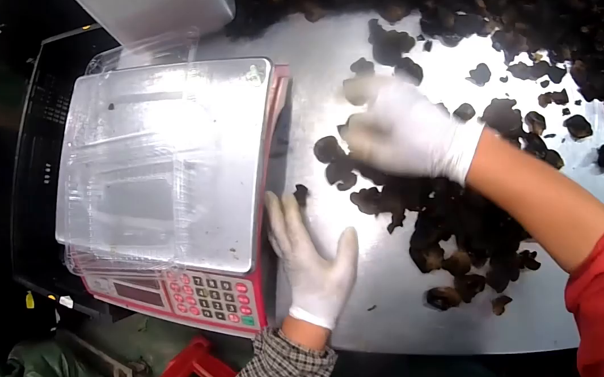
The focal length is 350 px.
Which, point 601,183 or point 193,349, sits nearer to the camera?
point 601,183

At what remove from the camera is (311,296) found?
0.350 metres

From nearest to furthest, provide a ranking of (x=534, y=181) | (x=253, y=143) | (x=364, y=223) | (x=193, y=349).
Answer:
(x=534, y=181) → (x=253, y=143) → (x=364, y=223) → (x=193, y=349)

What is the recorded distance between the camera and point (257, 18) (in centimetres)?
43.9

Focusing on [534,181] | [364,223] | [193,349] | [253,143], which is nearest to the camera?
[534,181]

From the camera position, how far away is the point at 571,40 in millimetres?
350

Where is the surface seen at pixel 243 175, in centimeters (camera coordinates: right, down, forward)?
(-5.7, -1.3, 33.6)

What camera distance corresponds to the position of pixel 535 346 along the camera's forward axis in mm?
346

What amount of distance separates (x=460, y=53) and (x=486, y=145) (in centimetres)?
21.7

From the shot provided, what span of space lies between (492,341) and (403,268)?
159 millimetres

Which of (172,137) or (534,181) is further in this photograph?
(172,137)

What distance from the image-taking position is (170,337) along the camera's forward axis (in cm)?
140.5

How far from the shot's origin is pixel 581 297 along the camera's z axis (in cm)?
20.9

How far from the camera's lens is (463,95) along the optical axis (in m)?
0.400

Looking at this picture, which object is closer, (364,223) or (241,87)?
(241,87)

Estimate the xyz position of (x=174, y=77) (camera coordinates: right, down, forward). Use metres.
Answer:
(-0.147, -0.122, 0.360)

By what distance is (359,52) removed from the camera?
0.434m

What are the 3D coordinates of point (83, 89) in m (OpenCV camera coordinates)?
(-0.294, -0.127, 0.379)

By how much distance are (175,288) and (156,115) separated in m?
0.201

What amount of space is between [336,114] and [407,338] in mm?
297

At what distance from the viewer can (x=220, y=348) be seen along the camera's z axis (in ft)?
3.903

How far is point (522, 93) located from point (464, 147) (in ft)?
0.710

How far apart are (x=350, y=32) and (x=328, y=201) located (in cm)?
23.2
